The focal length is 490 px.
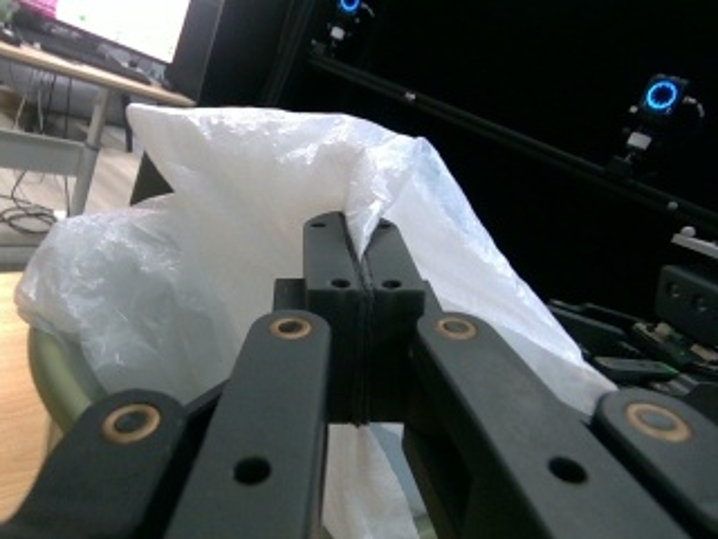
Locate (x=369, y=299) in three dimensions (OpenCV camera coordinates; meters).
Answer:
(0.002, 0.005, 0.088)

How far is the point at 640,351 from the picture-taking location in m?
0.266

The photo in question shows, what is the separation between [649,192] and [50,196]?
94.91 inches

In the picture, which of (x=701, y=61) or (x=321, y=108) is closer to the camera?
(x=701, y=61)

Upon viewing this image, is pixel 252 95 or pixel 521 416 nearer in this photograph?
pixel 521 416

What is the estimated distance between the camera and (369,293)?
89 millimetres

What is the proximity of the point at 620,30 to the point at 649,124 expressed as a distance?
0.818ft

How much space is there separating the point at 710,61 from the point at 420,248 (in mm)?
1262

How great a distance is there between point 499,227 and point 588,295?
0.269m

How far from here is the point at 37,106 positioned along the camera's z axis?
9.234ft

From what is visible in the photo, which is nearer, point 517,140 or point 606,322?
point 606,322

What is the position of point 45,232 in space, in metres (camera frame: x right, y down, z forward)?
(-1.303, -0.155, 1.911)

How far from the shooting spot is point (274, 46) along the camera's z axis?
1670 millimetres

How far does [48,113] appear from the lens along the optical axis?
2869 millimetres

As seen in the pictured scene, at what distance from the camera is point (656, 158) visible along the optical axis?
1152 millimetres

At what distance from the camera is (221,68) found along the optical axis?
1.643 meters

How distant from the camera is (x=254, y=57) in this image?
1.668 m

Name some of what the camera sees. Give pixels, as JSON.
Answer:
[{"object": "white film", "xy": [212, 225]}]
